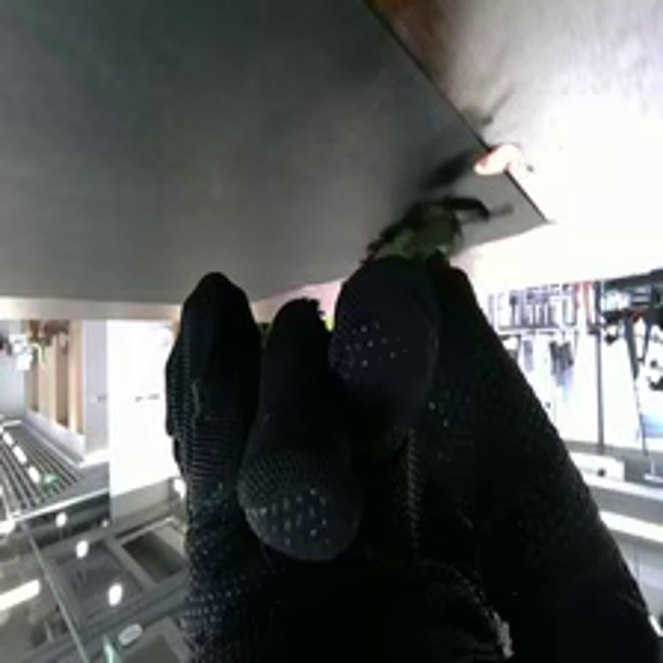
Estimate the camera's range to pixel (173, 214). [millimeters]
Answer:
about 120 mm
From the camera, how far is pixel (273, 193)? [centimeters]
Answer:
about 11.0 cm
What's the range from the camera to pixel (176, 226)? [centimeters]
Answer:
about 12.9 cm
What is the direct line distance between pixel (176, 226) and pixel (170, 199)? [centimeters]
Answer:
about 2.0 cm
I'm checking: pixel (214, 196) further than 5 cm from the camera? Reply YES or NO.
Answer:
YES
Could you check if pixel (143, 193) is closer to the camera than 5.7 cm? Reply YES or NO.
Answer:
NO
